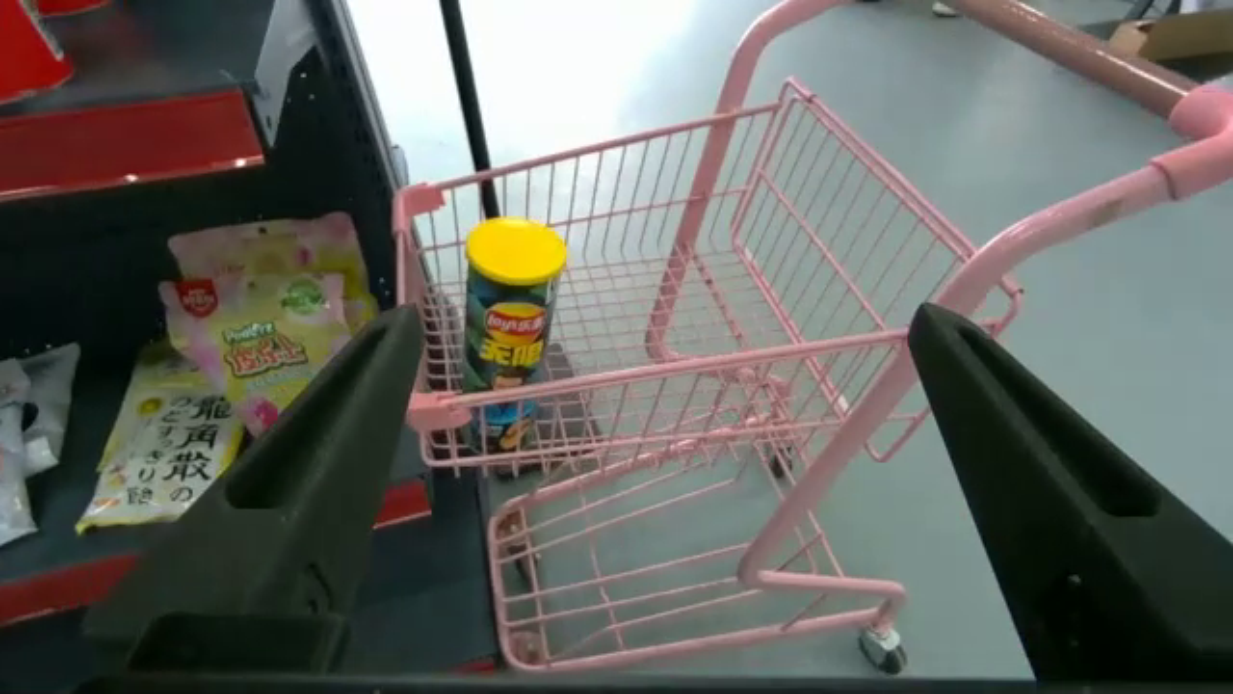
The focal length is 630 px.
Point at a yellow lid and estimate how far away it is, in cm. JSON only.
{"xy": [515, 249], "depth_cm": 43.1}
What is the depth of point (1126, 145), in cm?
230.8
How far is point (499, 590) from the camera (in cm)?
96.5
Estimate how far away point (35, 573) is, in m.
0.600
